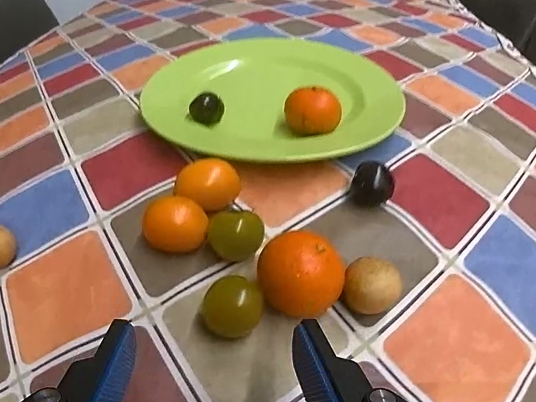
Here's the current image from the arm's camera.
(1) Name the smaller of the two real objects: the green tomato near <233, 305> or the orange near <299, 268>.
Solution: the green tomato
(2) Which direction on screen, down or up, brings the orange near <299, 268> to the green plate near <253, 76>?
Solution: up
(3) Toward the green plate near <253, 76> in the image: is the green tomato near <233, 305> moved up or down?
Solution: up
